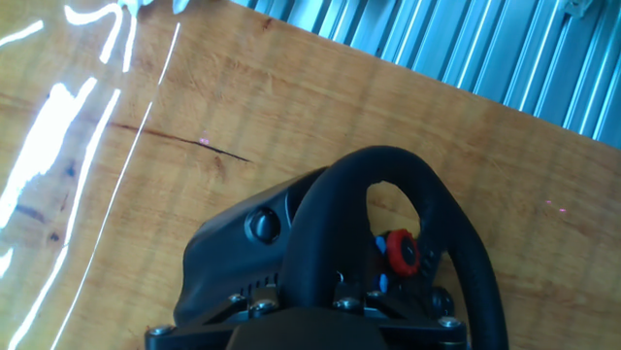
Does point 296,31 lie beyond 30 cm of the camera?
yep
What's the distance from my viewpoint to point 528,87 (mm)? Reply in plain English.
Seen from the camera, point 528,87 lies at a depth of 529 mm.
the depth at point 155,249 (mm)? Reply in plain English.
The depth of point 155,249 is 486 mm.
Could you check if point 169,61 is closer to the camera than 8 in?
nope
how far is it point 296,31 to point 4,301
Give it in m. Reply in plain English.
The Euclidean distance from point 296,31 to point 4,301 measures 0.437 m.
